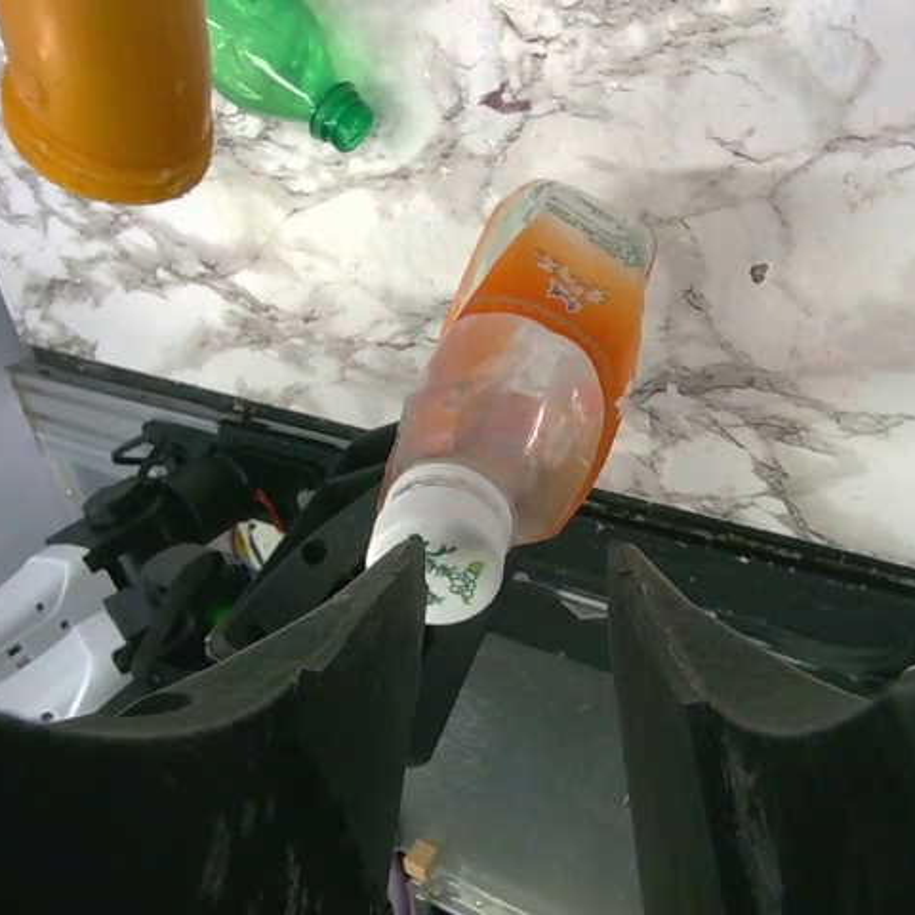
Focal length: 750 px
1. As seen in the frame, on which horizontal side of the fingertips is the white cap at (443, 504)?
left
2. The orange bottle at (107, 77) stays where it is. Does the white cap at (443, 504) need to be moved left or right to reach it?
left
3. The orange bottle doesn't move, so does the white cap at (443, 504) have to travel farther from the camera or closer to the camera to get to it?
closer
